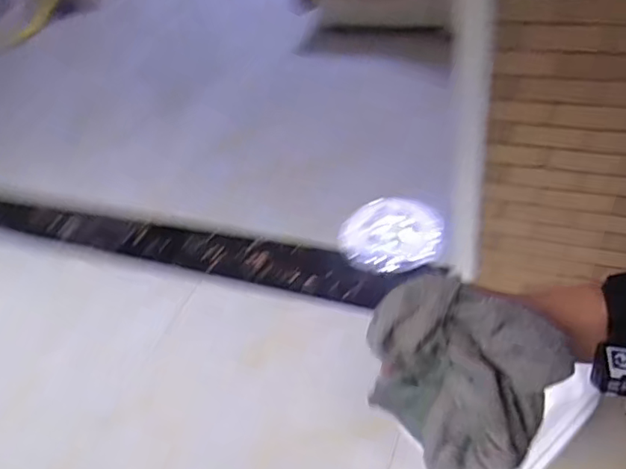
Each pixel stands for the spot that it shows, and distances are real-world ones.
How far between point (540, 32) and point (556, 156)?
0.257m

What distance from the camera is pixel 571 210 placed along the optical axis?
4.110ft

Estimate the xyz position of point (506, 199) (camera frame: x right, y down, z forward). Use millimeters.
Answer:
(425, -74, 1302)

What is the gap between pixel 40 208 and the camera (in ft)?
8.520

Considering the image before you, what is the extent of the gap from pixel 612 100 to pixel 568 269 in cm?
42.3

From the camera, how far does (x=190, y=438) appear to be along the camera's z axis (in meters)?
1.621

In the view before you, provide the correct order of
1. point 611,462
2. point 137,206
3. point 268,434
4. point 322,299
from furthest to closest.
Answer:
point 137,206 > point 322,299 > point 268,434 > point 611,462

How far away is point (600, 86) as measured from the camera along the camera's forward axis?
1.065 meters

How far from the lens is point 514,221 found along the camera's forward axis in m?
1.324

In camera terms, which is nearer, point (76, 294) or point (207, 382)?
point (207, 382)

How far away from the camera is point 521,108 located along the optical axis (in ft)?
3.736

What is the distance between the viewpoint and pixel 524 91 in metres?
1.114

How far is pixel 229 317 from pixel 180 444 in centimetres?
39.5

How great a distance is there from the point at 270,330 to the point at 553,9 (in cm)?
112.6

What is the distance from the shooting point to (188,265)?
200.0 cm

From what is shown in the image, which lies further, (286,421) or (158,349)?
(158,349)

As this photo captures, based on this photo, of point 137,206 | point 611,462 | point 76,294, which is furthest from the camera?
point 137,206

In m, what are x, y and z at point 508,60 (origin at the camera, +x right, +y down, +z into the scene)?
(0.355, -0.313, 1.089)

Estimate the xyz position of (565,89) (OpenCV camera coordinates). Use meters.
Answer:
(0.460, -0.262, 1.090)

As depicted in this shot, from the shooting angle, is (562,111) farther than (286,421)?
No

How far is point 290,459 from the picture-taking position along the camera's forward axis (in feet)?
4.948

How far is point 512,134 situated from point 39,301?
1842mm

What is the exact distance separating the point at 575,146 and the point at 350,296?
840 millimetres
